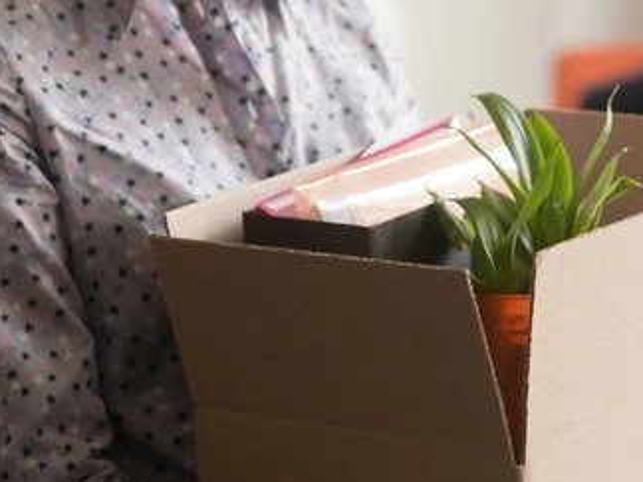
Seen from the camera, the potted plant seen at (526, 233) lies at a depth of 1.77 m.
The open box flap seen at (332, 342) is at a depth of 1.72 m.
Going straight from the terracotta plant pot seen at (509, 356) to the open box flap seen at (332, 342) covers 0.13 m.
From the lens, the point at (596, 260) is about 1.68 m away.
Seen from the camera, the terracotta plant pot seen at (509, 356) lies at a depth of 1.72 m.
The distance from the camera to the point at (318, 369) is 1.73 m.
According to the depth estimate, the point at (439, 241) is 1.85 m from the camera.
